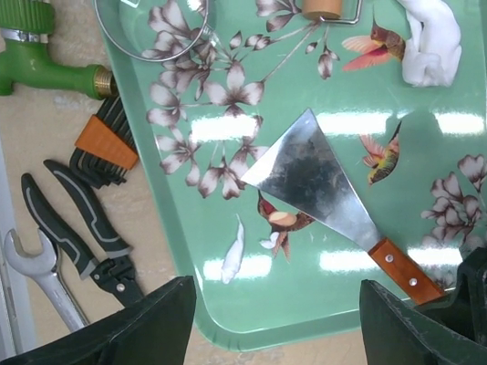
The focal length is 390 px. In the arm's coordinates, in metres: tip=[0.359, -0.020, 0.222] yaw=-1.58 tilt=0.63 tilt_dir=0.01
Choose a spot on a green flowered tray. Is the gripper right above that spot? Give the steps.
Green flowered tray: at (315, 310)
Spot straight below the gripper: (287, 199)
Error right in the image ~ 0.028 m
Error up in the image ~ -0.109 m
Image right, in the arm's axes = (cos(yaw), sin(yaw)) = (cos(-1.58), sin(-1.58)) = (-0.009, -1.000)
Image up, in the arm's axes = (-sin(yaw), cos(yaw)) = (1.000, -0.009)
Move = error right * image right + error up * image up = 0.028 * (-0.009, -1.000) + (-0.109) * (1.000, -0.009) = (-0.109, -0.027) m
Target = tip + move = (0.359, -0.020) + (-0.109, -0.027) = (0.250, -0.047) m
Distance to move = sqrt((-0.109)**2 + (-0.027)**2) = 0.112 m
Lined up (within 0.02 m)? 0.112 >= 0.02, so no
